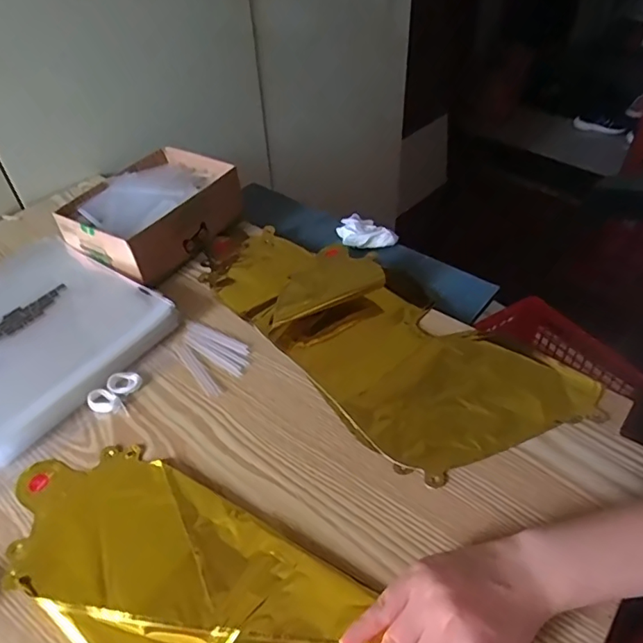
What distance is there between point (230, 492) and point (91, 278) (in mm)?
305

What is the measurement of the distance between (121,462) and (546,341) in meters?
0.81

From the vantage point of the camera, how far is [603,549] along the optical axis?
1.096 ft

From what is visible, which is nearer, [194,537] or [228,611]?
[228,611]

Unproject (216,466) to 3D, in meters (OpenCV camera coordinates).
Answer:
(-0.088, 0.121, 0.436)

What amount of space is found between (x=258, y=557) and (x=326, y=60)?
1.02 m

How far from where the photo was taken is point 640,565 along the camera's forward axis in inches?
12.99

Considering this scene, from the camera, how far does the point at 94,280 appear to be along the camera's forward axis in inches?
22.60

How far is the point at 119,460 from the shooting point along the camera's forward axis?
1.444ft

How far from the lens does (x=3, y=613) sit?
0.36 m

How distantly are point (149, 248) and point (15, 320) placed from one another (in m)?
0.15

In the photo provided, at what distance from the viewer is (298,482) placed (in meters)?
0.42

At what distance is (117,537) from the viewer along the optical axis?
39.2 cm

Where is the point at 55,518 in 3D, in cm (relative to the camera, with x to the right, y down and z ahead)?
(-20.8, 15.4, 40.9)

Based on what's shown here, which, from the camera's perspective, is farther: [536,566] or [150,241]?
[150,241]

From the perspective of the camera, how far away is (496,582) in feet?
1.05

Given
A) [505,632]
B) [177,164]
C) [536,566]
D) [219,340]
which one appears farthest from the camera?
[177,164]

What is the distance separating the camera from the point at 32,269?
0.59 m

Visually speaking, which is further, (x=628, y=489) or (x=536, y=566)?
(x=628, y=489)

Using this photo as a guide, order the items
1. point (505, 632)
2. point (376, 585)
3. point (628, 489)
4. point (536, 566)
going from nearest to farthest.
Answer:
1. point (505, 632)
2. point (536, 566)
3. point (376, 585)
4. point (628, 489)

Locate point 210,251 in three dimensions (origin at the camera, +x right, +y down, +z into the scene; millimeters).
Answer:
(-139, -87, 653)

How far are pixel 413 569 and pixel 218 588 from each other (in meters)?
0.14

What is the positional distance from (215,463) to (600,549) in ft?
0.95
